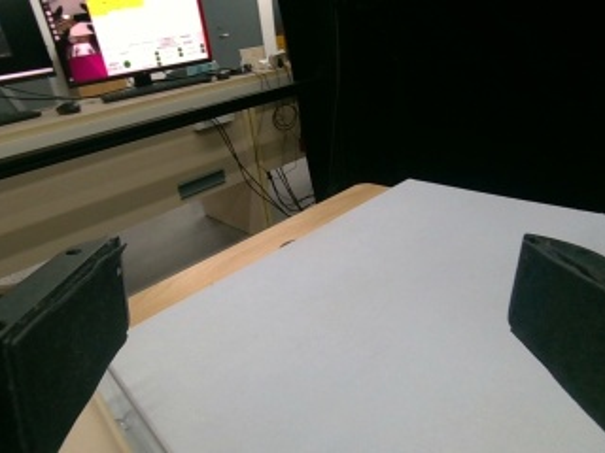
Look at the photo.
Which one's nearer, the surface at (x=522, y=325) or the surface at (x=87, y=38)? Answer in JSON. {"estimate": "surface at (x=522, y=325)"}
camera-to-surface at (x=333, y=310) minus camera-to-surface at (x=84, y=335)? (Unit: inches) Answer in JSON. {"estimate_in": 13.6}
Let me know the depth of the surface at (x=292, y=176). (Unit: inches) Answer in JSON. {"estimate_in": 78.4}
Please estimate how far the surface at (x=522, y=325) lies from the surface at (x=84, y=335). (Unit: inches) Answer in JSON. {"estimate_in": 3.5}
Okay, how far behind the surface at (x=592, y=397) does the surface at (x=74, y=240) sit? (Unit: inches) Answer in JSON. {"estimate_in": 50.3}
